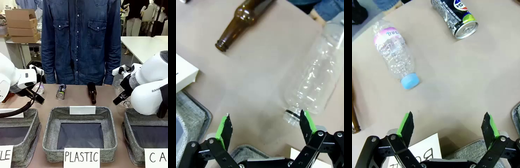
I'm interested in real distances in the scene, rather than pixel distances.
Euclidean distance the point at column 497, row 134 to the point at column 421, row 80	18.5 centimetres
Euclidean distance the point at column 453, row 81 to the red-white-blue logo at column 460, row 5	15.3 centimetres
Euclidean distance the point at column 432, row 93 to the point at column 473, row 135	11.6 centimetres
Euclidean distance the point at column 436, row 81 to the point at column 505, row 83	13.9 centimetres
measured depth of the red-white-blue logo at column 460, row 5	21.3 centimetres
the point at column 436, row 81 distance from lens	24.9 centimetres
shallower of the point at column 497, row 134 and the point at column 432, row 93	the point at column 497, row 134
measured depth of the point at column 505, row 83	22.5 centimetres
